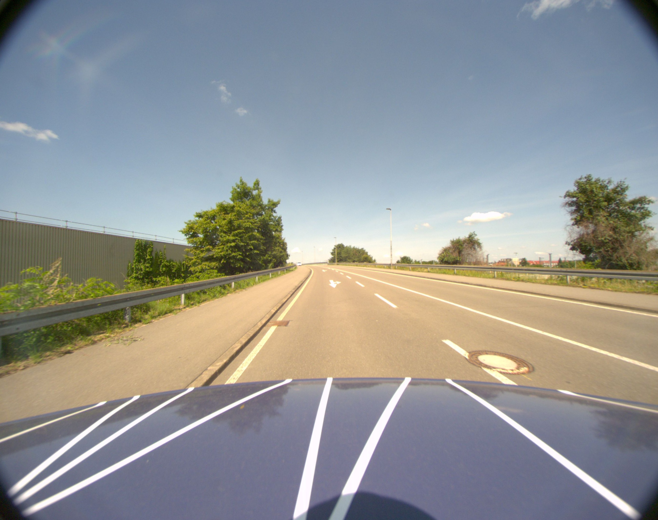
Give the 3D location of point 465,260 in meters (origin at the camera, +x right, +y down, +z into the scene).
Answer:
(13.28, -0.17, 22.75)

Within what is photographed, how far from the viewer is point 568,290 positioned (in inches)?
377

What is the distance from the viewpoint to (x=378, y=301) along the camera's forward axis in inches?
357

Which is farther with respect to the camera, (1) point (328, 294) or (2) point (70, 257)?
(2) point (70, 257)

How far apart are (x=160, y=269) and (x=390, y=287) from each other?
31.2 metres

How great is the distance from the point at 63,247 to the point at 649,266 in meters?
39.3

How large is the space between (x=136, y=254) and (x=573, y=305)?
121 ft

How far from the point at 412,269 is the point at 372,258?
30825mm

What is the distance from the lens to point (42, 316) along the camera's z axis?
3750 millimetres

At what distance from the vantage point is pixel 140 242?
2812 cm

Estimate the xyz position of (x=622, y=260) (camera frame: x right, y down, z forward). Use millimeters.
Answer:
(13093, -111, 10361)

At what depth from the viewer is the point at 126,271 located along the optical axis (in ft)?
86.7

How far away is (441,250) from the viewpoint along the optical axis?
24.1 meters

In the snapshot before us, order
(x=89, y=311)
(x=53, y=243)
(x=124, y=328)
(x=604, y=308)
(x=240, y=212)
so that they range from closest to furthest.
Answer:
(x=89, y=311) → (x=124, y=328) → (x=604, y=308) → (x=240, y=212) → (x=53, y=243)

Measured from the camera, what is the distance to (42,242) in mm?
19421

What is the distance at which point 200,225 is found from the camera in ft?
53.1

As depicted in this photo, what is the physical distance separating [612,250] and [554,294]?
5.13 meters

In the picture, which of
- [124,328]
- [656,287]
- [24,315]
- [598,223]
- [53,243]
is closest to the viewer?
[24,315]

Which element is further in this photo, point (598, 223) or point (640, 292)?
point (598, 223)

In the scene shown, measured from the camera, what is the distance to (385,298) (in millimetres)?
9597

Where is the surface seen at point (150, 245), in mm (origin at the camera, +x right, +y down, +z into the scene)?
(-22952, -2138, 29452)

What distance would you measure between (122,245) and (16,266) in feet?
28.0
